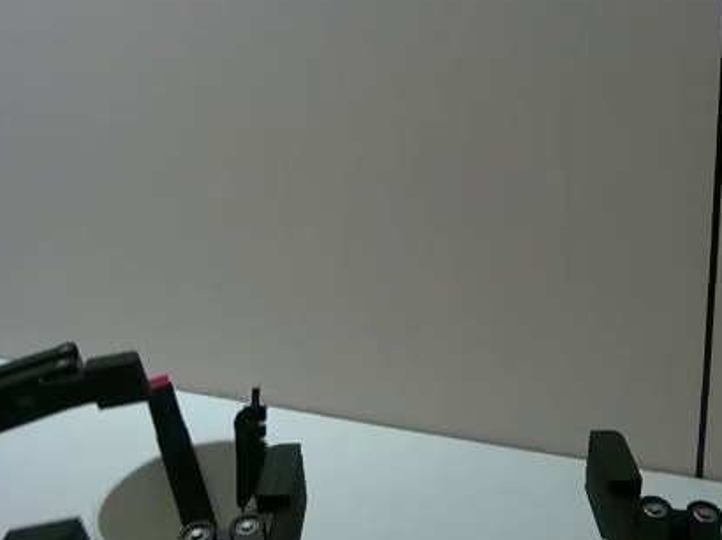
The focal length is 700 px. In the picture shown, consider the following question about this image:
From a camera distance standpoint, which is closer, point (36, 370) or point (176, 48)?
point (36, 370)

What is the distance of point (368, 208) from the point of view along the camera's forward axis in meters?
0.513

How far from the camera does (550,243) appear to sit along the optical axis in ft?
1.496

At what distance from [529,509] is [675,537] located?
0.343 meters

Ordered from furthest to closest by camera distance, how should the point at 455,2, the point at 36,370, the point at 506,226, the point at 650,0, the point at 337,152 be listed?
the point at 337,152 → the point at 506,226 → the point at 455,2 → the point at 650,0 → the point at 36,370

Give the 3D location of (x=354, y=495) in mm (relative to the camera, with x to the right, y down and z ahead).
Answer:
(-3, 161, 500)

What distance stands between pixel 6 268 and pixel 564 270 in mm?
567

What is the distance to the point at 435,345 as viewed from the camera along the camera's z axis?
1.732 ft

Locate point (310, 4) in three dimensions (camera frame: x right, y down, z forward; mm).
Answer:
(-34, -183, 478)

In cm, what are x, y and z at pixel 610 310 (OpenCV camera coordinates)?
(16.7, 2.7, 45.2)

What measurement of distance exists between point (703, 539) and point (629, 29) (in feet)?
1.083

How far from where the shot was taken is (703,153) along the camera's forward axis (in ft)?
1.279

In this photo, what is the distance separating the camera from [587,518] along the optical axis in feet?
1.454

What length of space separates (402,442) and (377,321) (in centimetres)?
10.0

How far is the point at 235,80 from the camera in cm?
52.9

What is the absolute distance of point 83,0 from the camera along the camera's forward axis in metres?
0.567

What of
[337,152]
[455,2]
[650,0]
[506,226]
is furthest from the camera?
[337,152]

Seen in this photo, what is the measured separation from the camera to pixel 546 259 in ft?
1.511

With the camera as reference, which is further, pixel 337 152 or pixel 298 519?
pixel 337 152

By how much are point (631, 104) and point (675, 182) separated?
0.178ft

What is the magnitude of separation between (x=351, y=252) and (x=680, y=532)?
0.409 m

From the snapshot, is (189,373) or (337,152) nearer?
(337,152)

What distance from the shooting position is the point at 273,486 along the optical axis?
15.2 cm
